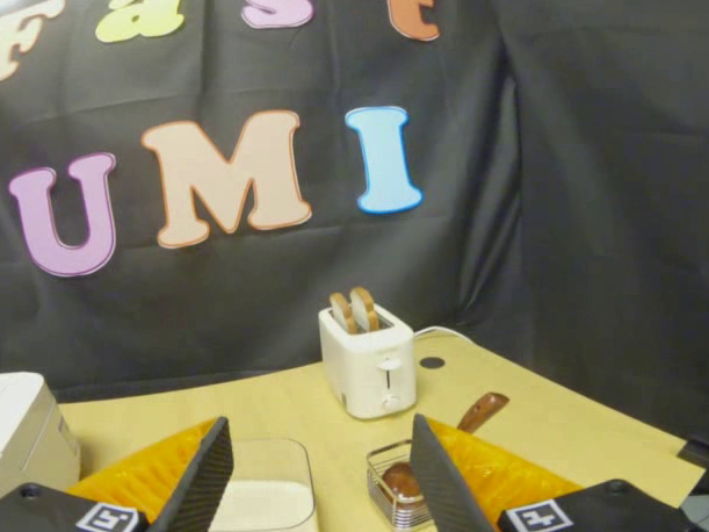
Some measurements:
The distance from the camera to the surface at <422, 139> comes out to 36 in.
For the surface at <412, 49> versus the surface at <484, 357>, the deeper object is the surface at <412, 49>.
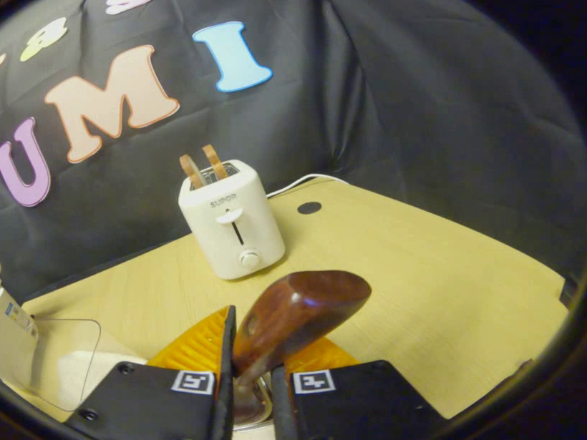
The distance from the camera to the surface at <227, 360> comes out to 3 in.
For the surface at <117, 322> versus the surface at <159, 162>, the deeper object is the surface at <159, 162>.
